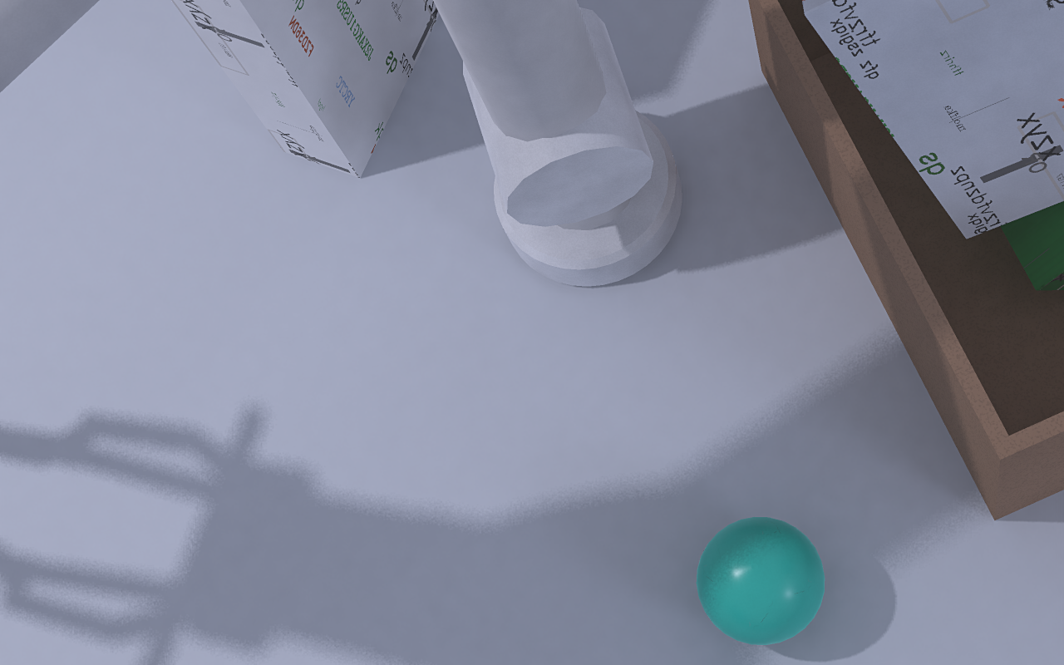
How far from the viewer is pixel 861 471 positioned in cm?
108.5

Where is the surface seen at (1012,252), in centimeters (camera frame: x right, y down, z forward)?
(26.7, -4.5, 110.6)

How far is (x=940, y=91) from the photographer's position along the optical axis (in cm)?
94.1

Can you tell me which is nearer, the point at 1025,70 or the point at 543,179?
the point at 1025,70

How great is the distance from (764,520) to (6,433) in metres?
0.465

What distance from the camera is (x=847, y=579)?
1067 mm

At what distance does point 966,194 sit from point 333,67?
359mm

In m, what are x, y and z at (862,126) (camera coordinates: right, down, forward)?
(0.190, -0.119, 1.148)

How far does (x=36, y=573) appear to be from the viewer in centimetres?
115.9

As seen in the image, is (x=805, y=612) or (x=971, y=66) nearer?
(x=971, y=66)

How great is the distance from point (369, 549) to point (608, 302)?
0.196m

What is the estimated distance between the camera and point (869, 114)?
1150 millimetres

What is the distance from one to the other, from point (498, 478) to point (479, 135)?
0.702 feet

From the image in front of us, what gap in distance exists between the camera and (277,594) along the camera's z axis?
112.6 centimetres

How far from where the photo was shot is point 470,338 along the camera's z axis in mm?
1155

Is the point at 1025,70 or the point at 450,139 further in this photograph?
the point at 450,139

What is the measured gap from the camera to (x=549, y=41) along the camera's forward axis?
93.0 centimetres

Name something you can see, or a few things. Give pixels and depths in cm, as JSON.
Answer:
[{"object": "ball", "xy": [761, 580], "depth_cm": 100.9}]
